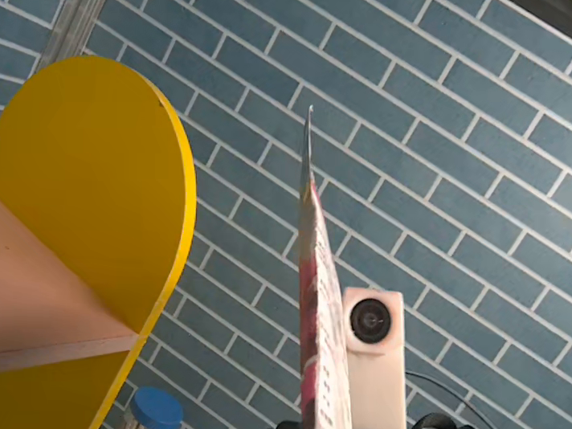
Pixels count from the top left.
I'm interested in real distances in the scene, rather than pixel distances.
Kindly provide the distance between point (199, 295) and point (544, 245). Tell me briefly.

Between point (199, 295) and point (544, 245), the distance is 477 mm.

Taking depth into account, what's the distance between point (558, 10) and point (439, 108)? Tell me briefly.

Going straight from point (558, 10) to point (439, 108) covers 174 mm.

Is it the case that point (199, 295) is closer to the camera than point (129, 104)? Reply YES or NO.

NO

